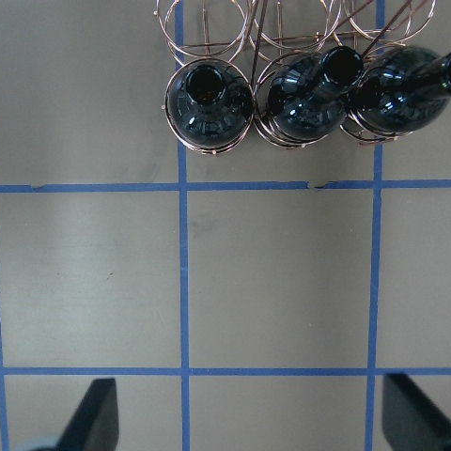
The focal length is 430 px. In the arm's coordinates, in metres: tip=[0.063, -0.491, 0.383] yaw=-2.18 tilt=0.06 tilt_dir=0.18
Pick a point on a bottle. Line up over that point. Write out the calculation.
Bottle: pixel (405, 88)
Going straight down, the gripper lands at: (237, 255)
Offset right in the picture ≈ 0.134 m
Offset up in the picture ≈ 0.156 m
Picture right, in the arm's axes = (cos(yaw), sin(yaw)) = (cos(-2.18), sin(-2.18)) = (-0.572, -0.820)
Picture up, in the arm's axes = (-sin(yaw), cos(yaw)) = (0.820, -0.572)
Move = offset right × picture right + offset up × picture up = 0.134 × (-0.572, -0.820) + 0.156 × (0.820, -0.572) = (0.051, -0.199) m
New position = tip + move = (0.063, -0.491) + (0.051, -0.199) = (0.114, -0.690) m
Distance to move = √(0.051² + (-0.199)²) = 0.205 m
Already lined up (within 0.02 m)? 0.205 ≥ 0.02, so no
